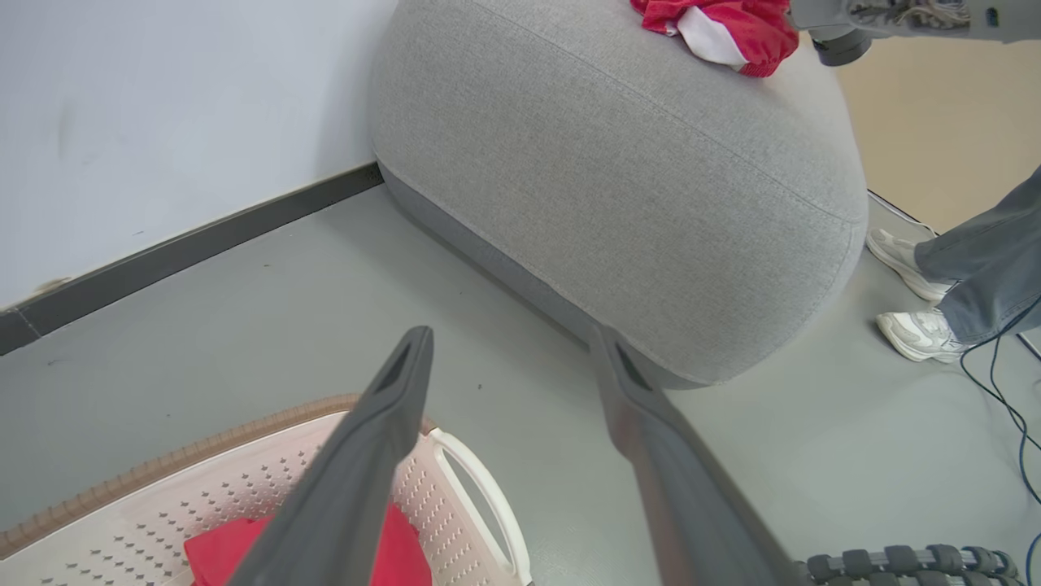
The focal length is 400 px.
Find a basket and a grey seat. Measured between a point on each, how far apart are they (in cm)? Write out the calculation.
Basket: at (102, 540), depth ~ 20.6 cm
Grey seat: at (638, 177), depth ~ 35.5 cm
Difference across the image ~ 41.5 cm
Depth difference = 35.5 - 20.6 = 14.9 cm
Total distance = sqrt(difference across the image**2 + depth difference**2) = sqrt(41.5**2 + 14.9**2) = 44.1 cm
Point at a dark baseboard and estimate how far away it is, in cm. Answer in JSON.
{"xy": [84, 303], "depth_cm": 38.2}
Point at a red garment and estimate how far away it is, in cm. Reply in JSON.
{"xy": [215, 550], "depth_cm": 23.7}
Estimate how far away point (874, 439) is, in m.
0.645
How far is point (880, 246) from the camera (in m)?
1.132
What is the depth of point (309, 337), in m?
0.450
